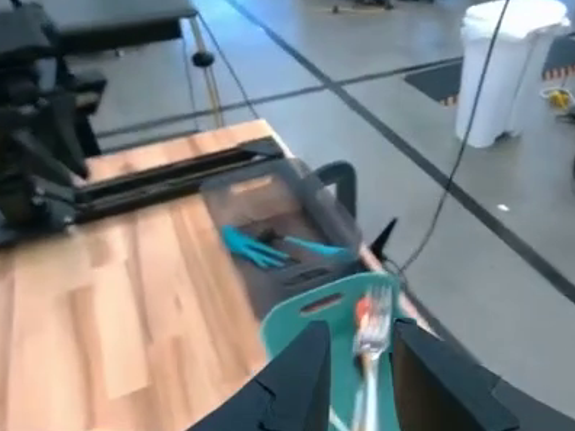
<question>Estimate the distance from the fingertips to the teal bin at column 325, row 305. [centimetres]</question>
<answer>36.5 centimeters</answer>
